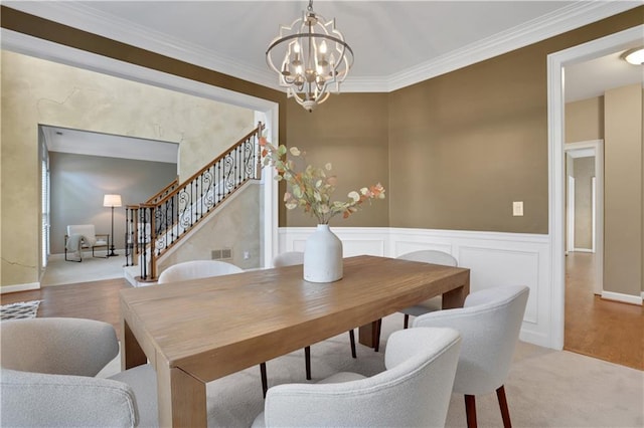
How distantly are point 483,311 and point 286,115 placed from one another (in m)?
3.34

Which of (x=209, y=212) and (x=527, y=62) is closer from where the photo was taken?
(x=527, y=62)

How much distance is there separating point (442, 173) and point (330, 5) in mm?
2031

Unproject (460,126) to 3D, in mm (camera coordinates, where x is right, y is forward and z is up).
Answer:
(1497, 3225, 953)

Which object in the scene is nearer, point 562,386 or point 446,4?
point 562,386

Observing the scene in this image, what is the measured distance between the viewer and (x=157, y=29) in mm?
2756

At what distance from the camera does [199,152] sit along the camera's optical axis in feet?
22.4

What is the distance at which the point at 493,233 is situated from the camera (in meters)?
2.97

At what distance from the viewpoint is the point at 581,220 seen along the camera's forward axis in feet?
27.9

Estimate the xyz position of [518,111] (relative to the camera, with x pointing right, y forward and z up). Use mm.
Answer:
(1870, 2834, 981)

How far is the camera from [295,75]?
190 centimetres

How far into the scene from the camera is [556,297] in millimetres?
2596

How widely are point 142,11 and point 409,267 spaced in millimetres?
2988

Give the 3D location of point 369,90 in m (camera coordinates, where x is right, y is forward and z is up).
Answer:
(0.62, 3.84, 1.59)

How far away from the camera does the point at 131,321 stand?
1.20 m

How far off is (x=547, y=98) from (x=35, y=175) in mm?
6950

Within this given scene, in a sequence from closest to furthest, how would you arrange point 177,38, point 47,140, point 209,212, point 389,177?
point 177,38 → point 389,177 → point 209,212 → point 47,140

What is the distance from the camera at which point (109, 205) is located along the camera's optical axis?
822cm

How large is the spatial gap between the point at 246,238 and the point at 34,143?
12.1ft

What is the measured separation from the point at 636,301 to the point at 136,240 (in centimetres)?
742

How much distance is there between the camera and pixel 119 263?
695 cm

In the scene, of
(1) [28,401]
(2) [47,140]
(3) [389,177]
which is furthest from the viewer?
(2) [47,140]

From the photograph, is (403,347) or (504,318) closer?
(403,347)
